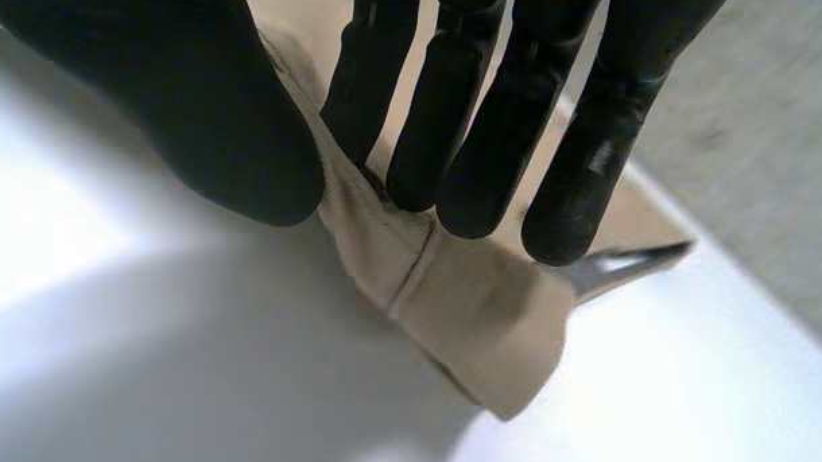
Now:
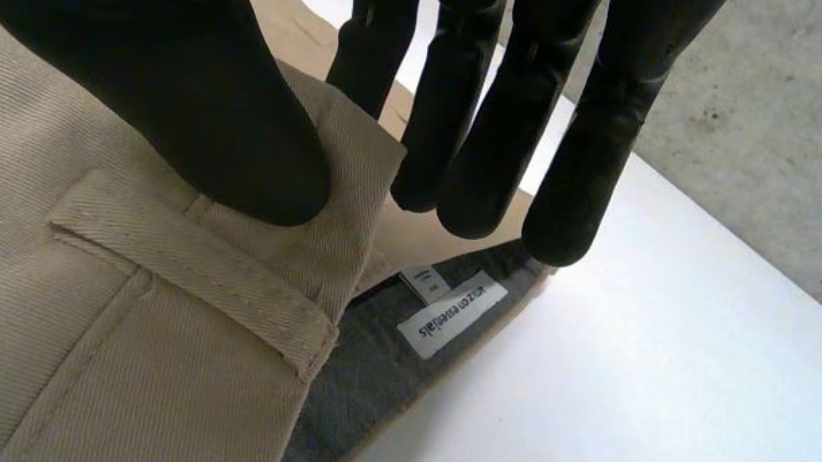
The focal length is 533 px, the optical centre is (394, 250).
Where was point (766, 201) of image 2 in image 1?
[755, 220]
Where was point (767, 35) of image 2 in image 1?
[770, 61]
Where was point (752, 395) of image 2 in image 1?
[741, 398]
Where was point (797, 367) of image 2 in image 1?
[779, 376]
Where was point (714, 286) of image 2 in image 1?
[707, 295]
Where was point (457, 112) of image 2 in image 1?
on the gripper
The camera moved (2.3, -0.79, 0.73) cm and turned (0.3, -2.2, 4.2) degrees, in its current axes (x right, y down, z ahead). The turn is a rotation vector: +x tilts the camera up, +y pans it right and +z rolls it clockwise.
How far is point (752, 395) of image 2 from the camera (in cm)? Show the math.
In image 1: (741, 398)
Lens distortion: small
Corrected for the turn = (741, 398) rotated by (-0.3, 2.2, -4.2) degrees = (782, 378)
Parallax in x = 782 - 752 = 30 px
Pixels from centre = 782 - 394 = 388 px
Depth = (focal length · move right - pixels from centre · move ahead) / parallax = (533 · 2.3 - 388 · 0.73) / 30 = (1225.9 - 283.24) / 30 = 942.66 / 30 = 31.4 cm
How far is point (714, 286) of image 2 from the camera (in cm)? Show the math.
In image 1: (707, 295)
Lens distortion: small
Corrected for the turn = (707, 295) rotated by (-0.3, 2.2, -4.2) degrees = (738, 275)
Parallax in x = 738 - 714 = 24 px
Pixels from centre = 738 - 394 = 344 px
Depth = (focal length · move right - pixels from centre · move ahead) / parallax = (533 · 2.3 - 344 · 0.73) / 24 = (1225.9 - 251.12) / 24 = 974.78 / 24 = 40.6 cm
